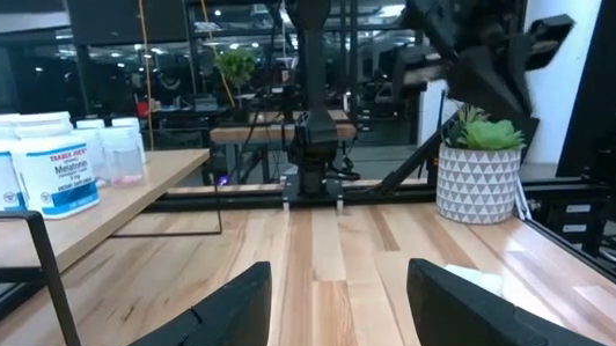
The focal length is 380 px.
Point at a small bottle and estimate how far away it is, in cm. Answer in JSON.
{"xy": [121, 146], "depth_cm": 39.1}
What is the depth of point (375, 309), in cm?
42.0
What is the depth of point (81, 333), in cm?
40.3
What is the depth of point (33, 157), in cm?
28.6
